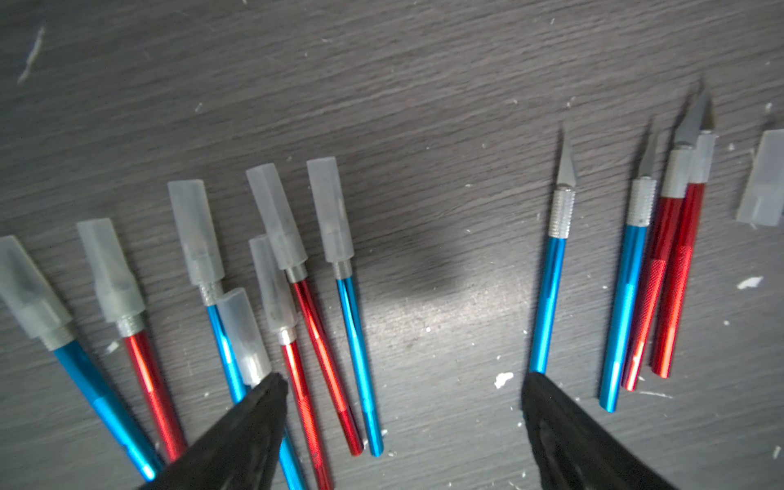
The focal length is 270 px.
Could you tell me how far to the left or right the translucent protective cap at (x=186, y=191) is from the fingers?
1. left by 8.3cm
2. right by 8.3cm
1.
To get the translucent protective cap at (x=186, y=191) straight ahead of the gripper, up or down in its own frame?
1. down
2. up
2.
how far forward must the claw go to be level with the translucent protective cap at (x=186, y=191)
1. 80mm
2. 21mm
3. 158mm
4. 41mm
4.
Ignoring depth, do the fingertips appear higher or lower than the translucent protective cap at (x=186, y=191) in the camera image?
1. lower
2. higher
1.
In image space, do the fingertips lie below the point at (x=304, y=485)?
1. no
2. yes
1.
